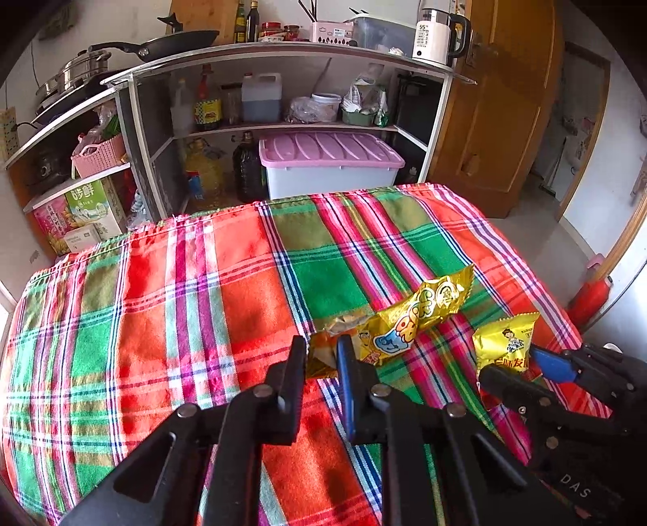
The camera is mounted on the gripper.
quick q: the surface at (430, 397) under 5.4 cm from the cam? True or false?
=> false
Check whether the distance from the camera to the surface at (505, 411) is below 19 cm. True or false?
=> true
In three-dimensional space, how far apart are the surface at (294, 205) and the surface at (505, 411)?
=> approx. 23.5 cm
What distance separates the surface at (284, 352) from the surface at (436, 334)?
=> approx. 9.9 cm
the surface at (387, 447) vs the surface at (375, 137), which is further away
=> the surface at (375, 137)
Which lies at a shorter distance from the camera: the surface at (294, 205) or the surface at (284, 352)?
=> the surface at (284, 352)
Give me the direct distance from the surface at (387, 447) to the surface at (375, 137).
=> approx. 117.5 cm
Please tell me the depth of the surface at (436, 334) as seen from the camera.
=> approx. 15.1 cm
